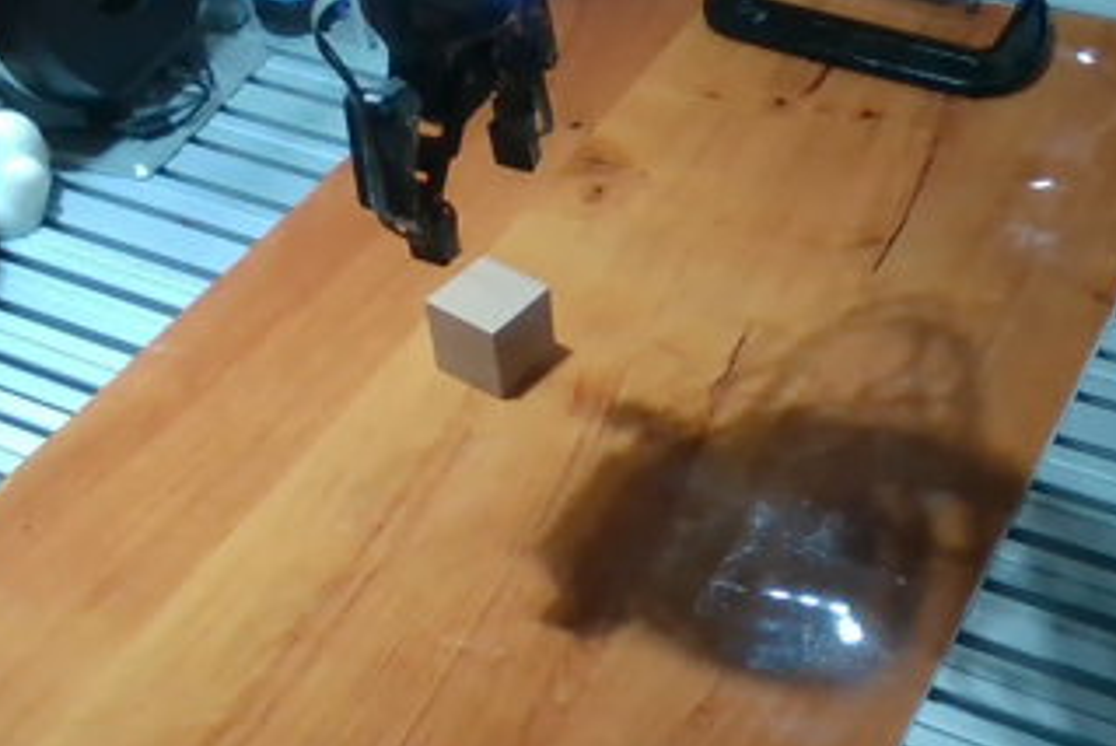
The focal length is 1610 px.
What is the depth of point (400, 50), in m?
0.742
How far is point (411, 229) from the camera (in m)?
0.799
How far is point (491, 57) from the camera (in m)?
0.781
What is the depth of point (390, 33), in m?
0.738
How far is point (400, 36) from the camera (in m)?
0.736
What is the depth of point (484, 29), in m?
0.739
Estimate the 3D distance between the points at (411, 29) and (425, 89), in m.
0.030
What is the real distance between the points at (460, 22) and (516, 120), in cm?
12.3
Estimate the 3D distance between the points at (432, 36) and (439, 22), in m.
0.008
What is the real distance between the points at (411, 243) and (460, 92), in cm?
8.2
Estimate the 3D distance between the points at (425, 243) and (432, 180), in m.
0.035
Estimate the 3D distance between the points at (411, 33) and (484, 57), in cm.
5.7
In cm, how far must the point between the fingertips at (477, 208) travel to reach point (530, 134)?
4.9
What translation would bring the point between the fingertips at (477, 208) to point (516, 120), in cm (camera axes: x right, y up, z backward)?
2.0, 4.7, -0.4
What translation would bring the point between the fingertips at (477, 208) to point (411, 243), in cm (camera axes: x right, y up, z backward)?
-2.8, -2.6, 4.2
